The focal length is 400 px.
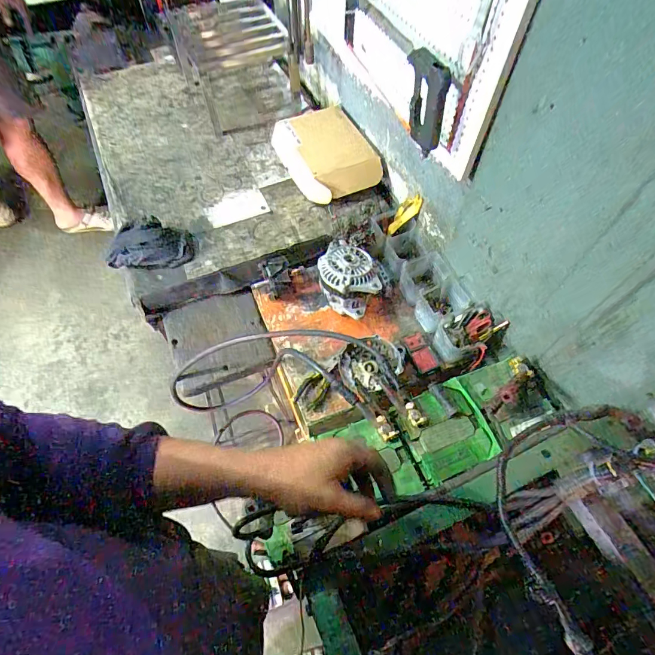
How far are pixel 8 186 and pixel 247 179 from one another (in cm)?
113.2

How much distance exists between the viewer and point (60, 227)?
1706mm

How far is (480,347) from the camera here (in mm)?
834

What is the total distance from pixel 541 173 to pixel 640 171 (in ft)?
0.561

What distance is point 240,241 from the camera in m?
1.038

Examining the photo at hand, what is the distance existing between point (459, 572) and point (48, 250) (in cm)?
189.1

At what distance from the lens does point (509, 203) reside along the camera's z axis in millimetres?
746

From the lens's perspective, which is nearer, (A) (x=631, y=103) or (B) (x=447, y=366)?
(A) (x=631, y=103)

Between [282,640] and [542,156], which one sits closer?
[542,156]

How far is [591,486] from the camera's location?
0.519 m

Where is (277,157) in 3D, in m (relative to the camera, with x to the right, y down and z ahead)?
(-0.152, -0.522, 1.221)

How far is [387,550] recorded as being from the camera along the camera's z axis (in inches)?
20.63

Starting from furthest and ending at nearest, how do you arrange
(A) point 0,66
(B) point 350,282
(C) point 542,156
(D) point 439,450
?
1. (A) point 0,66
2. (B) point 350,282
3. (D) point 439,450
4. (C) point 542,156

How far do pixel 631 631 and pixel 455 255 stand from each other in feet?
2.426

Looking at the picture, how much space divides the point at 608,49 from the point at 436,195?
18.19 inches

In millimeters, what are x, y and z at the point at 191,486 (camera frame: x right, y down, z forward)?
(-128, 150, 373)

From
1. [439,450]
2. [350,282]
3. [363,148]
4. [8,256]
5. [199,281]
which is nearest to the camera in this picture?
[439,450]

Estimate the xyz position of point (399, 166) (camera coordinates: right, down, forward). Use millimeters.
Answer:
(192, -427, 1058)

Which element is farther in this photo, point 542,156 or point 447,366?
point 447,366

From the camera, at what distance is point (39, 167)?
1576 mm

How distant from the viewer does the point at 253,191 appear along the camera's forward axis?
1117mm

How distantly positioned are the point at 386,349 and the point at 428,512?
431 mm

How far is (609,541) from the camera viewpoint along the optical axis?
1.708 feet
